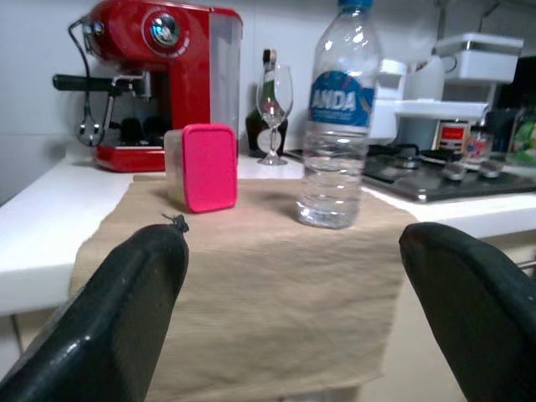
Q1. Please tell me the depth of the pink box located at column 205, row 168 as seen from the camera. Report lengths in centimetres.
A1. approx. 35.1 cm

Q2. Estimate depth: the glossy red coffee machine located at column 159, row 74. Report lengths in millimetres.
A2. approx. 584 mm

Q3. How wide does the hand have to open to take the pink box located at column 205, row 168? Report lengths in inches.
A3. approx. 3.1 in

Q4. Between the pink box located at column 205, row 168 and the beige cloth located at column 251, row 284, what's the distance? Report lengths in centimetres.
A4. approx. 12.8 cm

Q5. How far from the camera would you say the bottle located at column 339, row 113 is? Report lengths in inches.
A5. approx. 11.6 in

